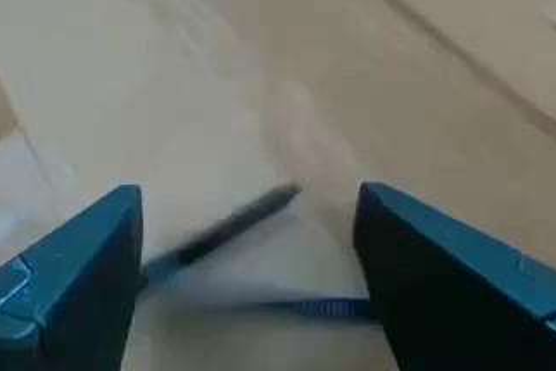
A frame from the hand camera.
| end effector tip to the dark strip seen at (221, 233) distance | 1 centimeter |
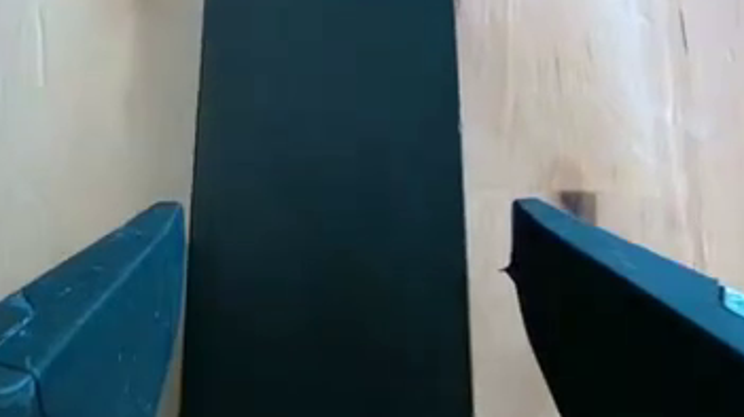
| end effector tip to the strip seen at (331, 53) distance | 4 centimeters |
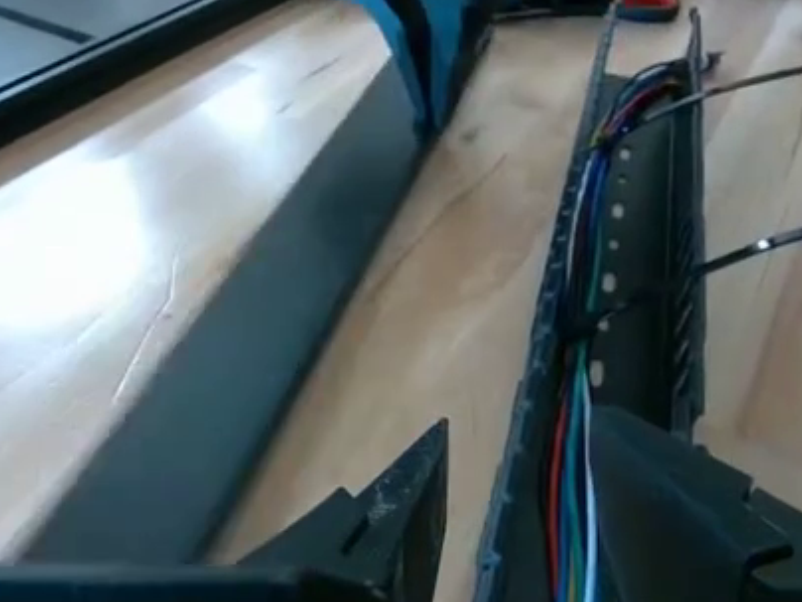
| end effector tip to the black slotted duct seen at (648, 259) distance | 19 centimeters |
